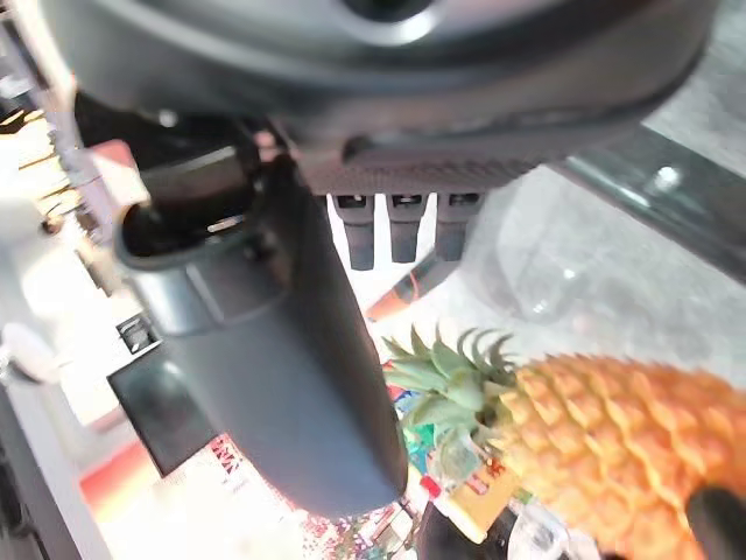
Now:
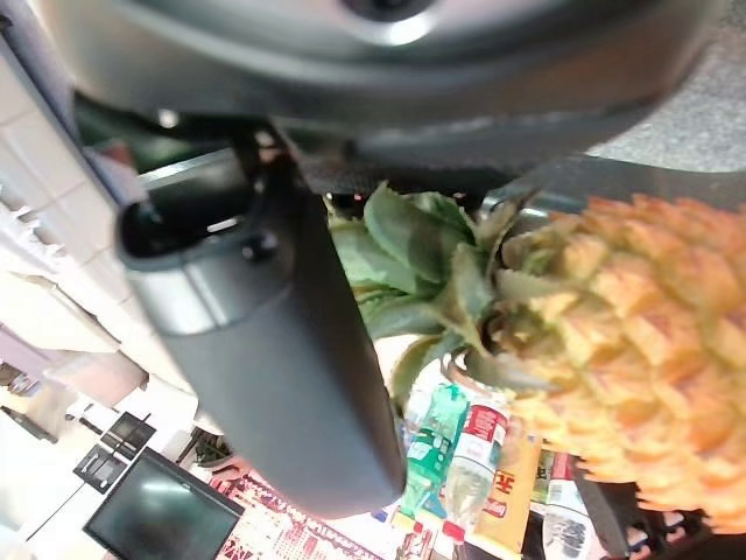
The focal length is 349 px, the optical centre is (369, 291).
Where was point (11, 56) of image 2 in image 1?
out of view
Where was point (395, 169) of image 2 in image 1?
on the gripper
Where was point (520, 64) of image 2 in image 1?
on the gripper
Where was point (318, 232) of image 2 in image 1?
on the gripper
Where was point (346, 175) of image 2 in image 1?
on the gripper
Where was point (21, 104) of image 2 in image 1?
out of view
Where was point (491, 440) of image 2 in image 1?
hidden
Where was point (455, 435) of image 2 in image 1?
hidden
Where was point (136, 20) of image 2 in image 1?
on the gripper
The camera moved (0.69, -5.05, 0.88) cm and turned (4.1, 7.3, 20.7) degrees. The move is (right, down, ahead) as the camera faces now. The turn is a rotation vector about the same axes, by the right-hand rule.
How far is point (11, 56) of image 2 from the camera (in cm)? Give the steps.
Same point in image 1: out of view, so can't triangulate
Depth by eye ≈ 88.5 cm
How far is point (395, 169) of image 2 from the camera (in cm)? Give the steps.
Same point in image 1: it moves with the camera, so can't triangulate
Depth by eye ≈ 6.7 cm
